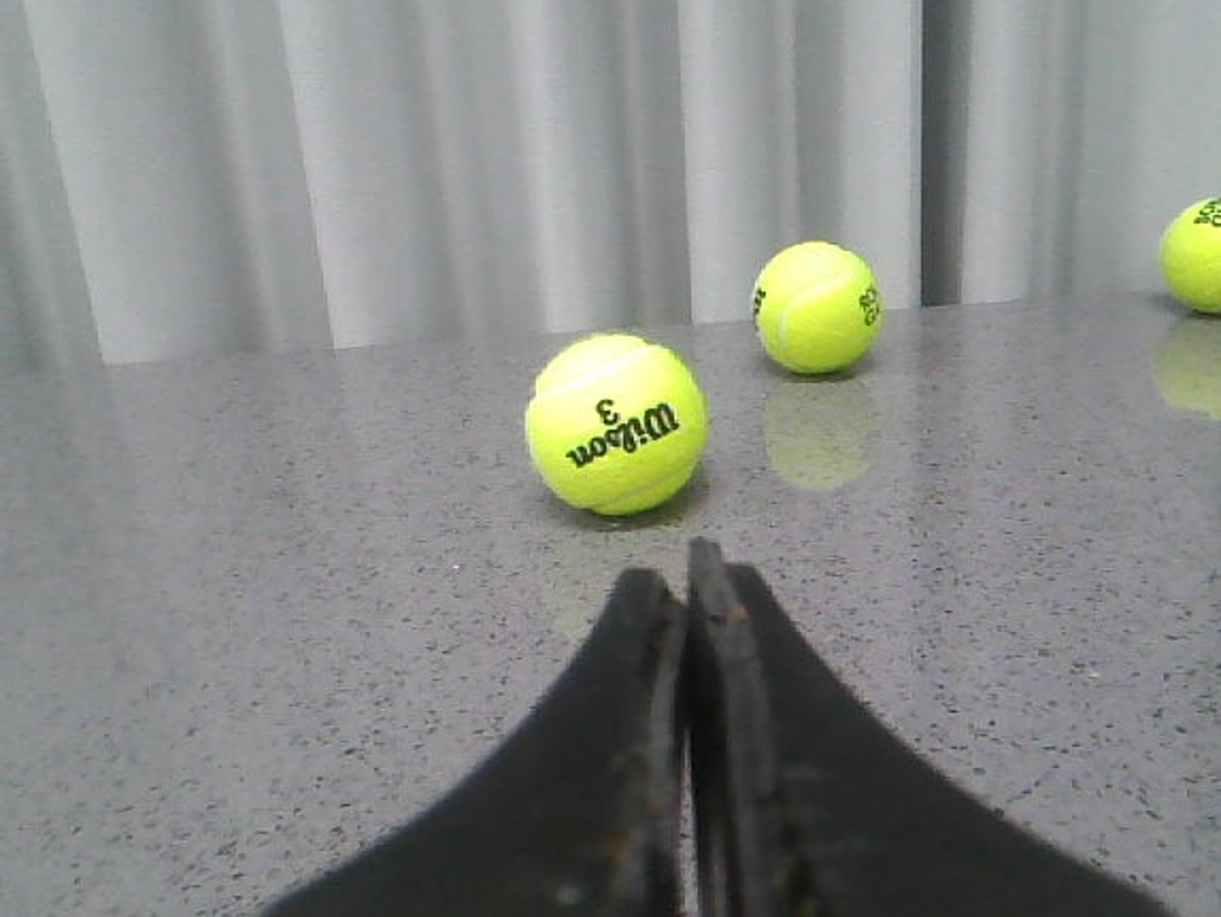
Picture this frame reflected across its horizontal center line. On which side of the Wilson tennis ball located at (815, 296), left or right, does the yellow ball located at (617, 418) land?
left

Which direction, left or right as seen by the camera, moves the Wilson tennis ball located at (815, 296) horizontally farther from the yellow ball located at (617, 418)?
right

